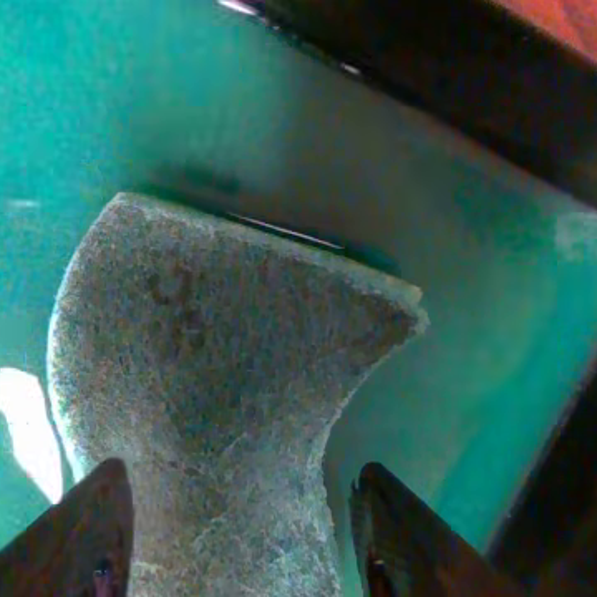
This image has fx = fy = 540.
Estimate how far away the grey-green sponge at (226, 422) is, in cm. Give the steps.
Physical span ≈ 6.4 cm
Edges: (48, 365), (323, 453)
Apparent span = √((323 - 48)² + (453 - 365)²) = 289 px
Distance from the camera = focal length × physical span / apparent span = 540 × 6.4 / 289 = 12.0 cm
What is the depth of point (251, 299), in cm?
11.6
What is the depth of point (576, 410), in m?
0.140
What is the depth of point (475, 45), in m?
0.099
